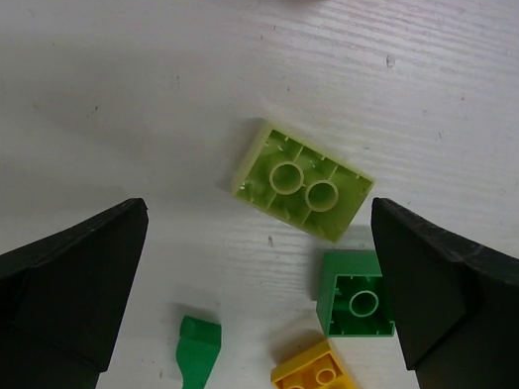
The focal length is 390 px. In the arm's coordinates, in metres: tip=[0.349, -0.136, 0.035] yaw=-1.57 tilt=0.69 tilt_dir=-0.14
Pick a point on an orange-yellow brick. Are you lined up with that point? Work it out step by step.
Orange-yellow brick: at (315, 373)
Going straight down, the gripper lands at: (254, 201)
Gap right in the picture: about 0.026 m
Gap up in the picture: about -0.082 m
Picture right, in the arm's axes = (cos(yaw), sin(yaw)) = (cos(-1.57), sin(-1.57)) = (0.001, -1.000)
Picture up, in the arm's axes = (-sin(yaw), cos(yaw)) = (1.000, 0.001)
Move = gap right * picture right + gap up * picture up = 0.026 * (0.001, -1.000) + (-0.082) * (1.000, 0.001) = (-0.082, -0.026) m
Target = tip + move = (0.349, -0.136) + (-0.082, -0.026) = (0.267, -0.162) m
Length of the move = sqrt((-0.082)^2 + (-0.026)^2) = 0.086 m
Lined up (within 0.02 m)? 0.086 >= 0.02, so no
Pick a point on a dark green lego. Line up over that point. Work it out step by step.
Dark green lego: at (353, 304)
Going straight down, the gripper lands at: (254, 201)
Gap right in the picture: about 0.042 m
Gap up in the picture: about -0.048 m
Picture right, in the arm's axes = (cos(yaw), sin(yaw)) = (cos(-1.57), sin(-1.57)) = (0.001, -1.000)
Picture up, in the arm's axes = (-sin(yaw), cos(yaw)) = (1.000, 0.001)
Move = gap right * picture right + gap up * picture up = 0.042 * (0.001, -1.000) + (-0.048) * (1.000, 0.001) = (-0.048, -0.042) m
Target = tip + move = (0.349, -0.136) + (-0.048, -0.042) = (0.301, -0.178) m
Length of the move = sqrt((-0.048)^2 + (-0.042)^2) = 0.064 m
Already lined up (within 0.02 m)? 0.064 >= 0.02, so no
